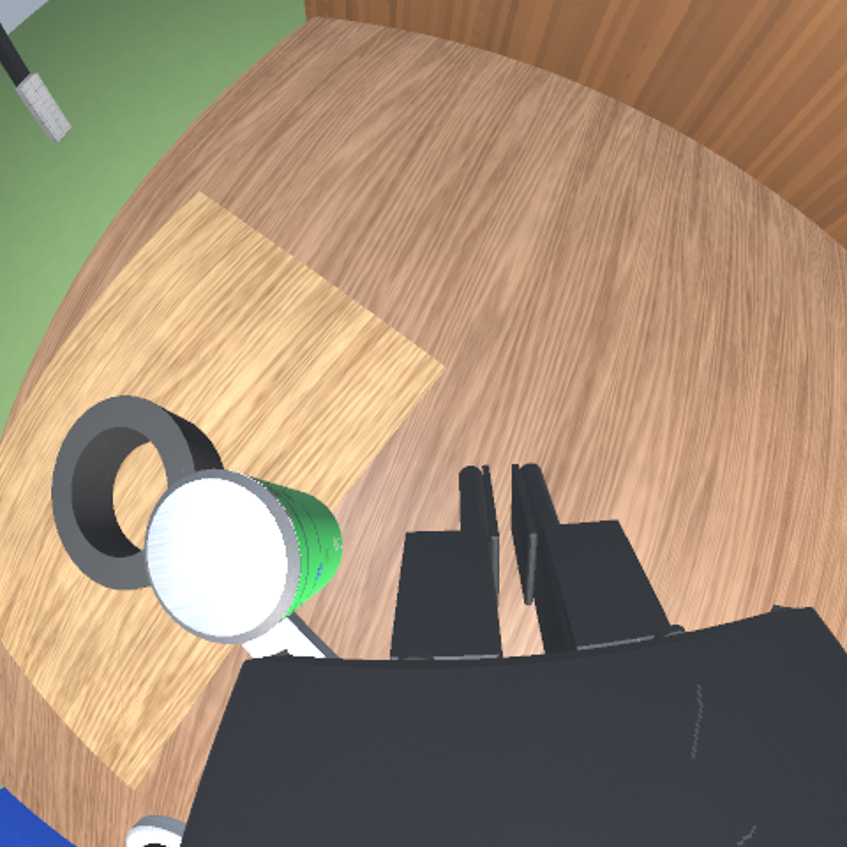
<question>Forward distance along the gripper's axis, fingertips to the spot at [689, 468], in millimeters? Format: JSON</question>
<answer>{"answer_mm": 157}</answer>
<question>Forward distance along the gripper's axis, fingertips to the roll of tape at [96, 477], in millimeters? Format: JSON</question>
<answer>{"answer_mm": 93}</answer>
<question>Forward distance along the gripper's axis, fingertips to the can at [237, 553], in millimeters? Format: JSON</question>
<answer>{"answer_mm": 9}</answer>
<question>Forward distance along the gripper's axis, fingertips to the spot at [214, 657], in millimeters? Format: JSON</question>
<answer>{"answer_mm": 53}</answer>
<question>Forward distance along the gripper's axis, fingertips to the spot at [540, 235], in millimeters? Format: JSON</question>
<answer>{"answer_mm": 254}</answer>
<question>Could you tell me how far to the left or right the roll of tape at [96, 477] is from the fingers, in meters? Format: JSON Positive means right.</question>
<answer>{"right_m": -0.247}</answer>
